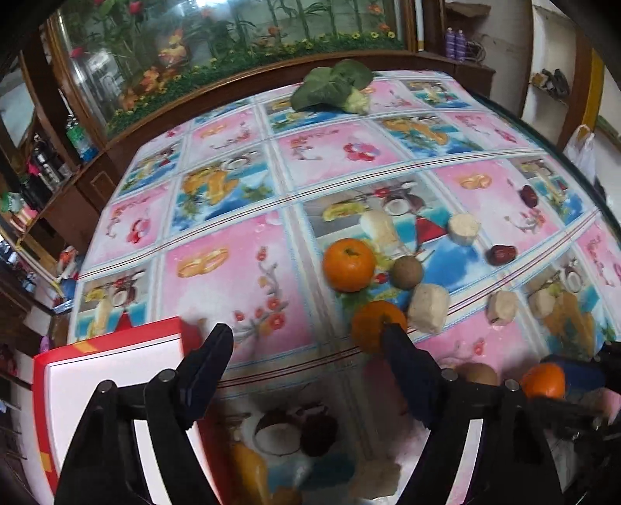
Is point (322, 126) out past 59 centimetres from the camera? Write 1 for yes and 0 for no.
0
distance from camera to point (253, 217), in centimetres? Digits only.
21.6
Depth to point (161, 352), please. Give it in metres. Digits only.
0.147
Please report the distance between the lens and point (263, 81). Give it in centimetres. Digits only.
87.2
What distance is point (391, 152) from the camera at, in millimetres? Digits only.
244
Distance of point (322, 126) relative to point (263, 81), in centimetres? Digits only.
89.7
